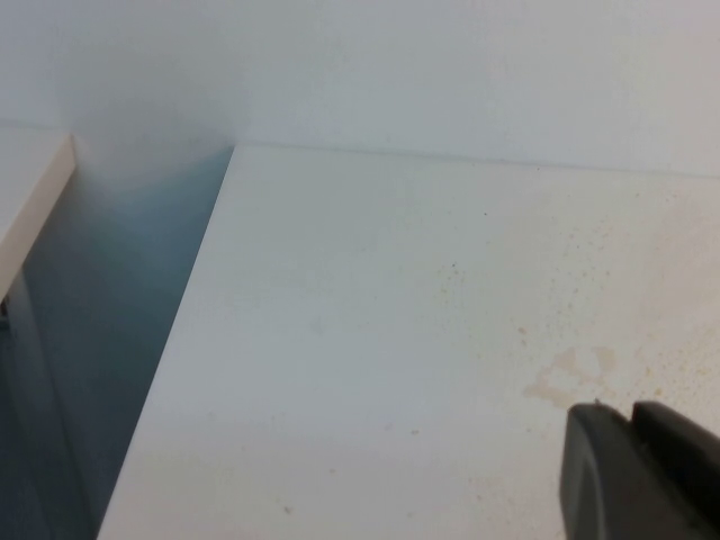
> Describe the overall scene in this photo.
A pale, whitish tabletop with scattered brownish marks and specks fills most of the view, with a plain light wall behind it. A dark gap lies to the left of the table, with part of another white surface beyond it. A blurry dark gripper part pokes in at the lower right.
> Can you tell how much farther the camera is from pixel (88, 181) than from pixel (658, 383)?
19.7 cm
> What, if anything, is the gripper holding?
Nothing that can be seen
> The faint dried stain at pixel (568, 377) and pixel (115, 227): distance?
45.3 cm
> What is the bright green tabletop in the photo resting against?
The tabletop isn't bright green; it is a whitish surface, with a pale wall behind it.
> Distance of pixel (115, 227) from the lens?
67.0 cm
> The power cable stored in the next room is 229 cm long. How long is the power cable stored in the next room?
229 cm
